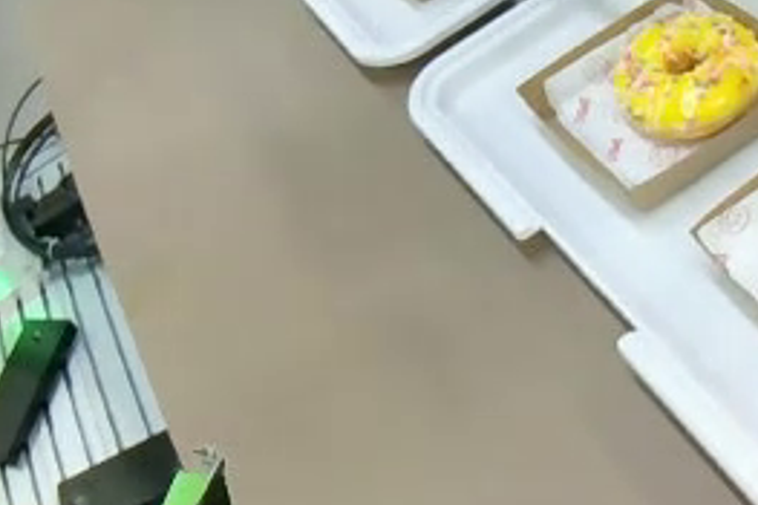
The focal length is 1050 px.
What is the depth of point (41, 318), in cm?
95.7
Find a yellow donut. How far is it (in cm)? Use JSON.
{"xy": [690, 70], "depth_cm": 62.4}
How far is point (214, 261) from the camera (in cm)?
70.6
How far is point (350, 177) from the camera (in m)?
0.713
